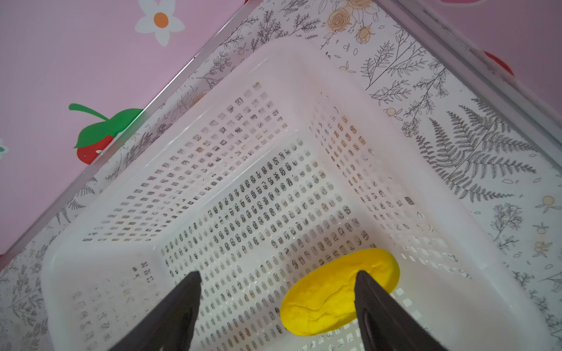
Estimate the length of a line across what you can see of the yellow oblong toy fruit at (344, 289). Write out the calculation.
Real span ≈ 12.1 cm
Opposite edges: (282, 321), (397, 263)
Apparent span = sqrt((397 - 282)^2 + (321 - 263)^2) = 129 px
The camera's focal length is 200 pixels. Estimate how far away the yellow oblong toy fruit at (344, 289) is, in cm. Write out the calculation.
Distance = focal length * real span / apparent span = 200 * 12.1 / 129 = 18.8 cm
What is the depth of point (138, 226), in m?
0.25
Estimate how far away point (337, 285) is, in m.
0.18
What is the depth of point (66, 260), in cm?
21.3
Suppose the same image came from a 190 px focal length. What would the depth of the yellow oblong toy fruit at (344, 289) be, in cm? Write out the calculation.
Distance = focal length * real span / apparent span = 190 * 12.1 / 129 = 17.8 cm
